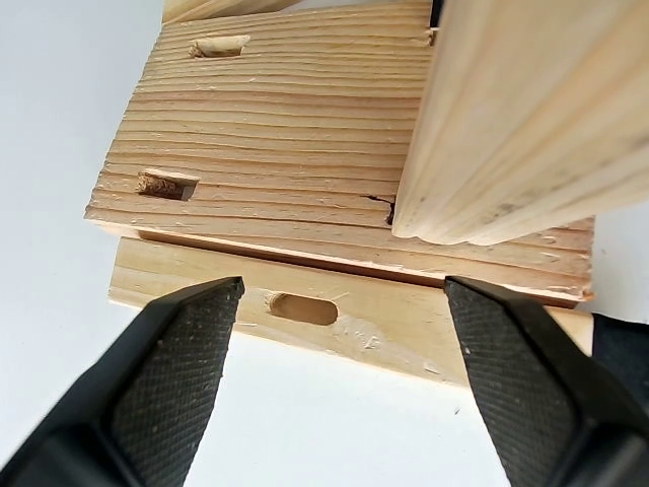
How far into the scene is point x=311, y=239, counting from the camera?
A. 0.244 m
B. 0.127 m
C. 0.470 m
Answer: B. 0.127 m
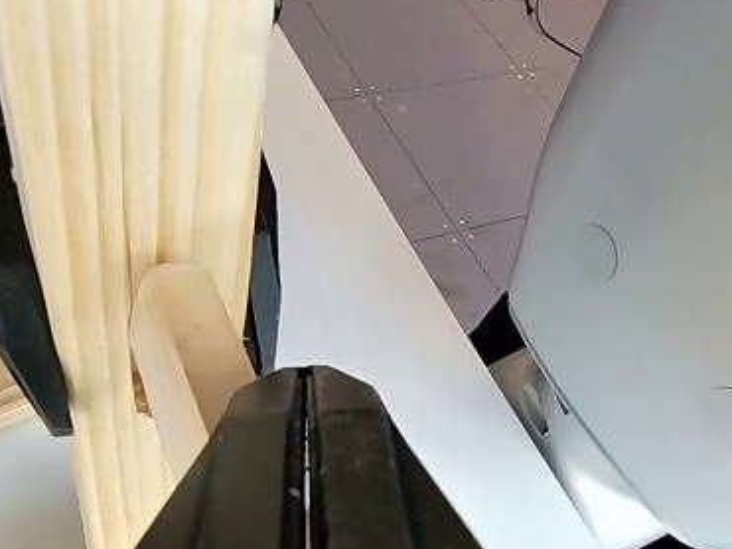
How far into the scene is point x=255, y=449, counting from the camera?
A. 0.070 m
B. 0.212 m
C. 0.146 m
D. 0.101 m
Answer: A. 0.070 m
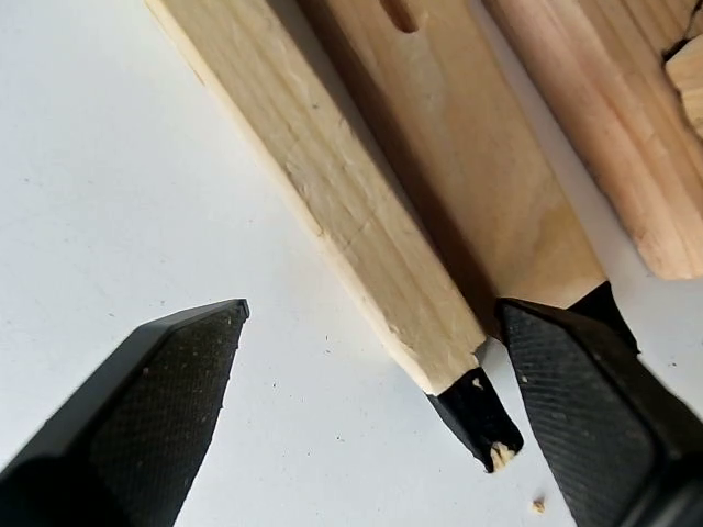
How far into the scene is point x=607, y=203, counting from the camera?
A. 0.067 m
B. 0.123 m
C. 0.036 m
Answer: B. 0.123 m
